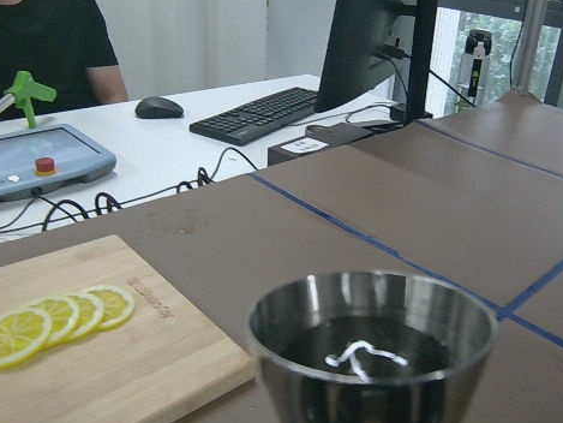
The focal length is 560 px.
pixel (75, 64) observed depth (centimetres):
144
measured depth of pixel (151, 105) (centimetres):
129
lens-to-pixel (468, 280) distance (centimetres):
58
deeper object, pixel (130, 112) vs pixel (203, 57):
pixel (203, 57)
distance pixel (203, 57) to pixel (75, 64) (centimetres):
128
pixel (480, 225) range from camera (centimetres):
69
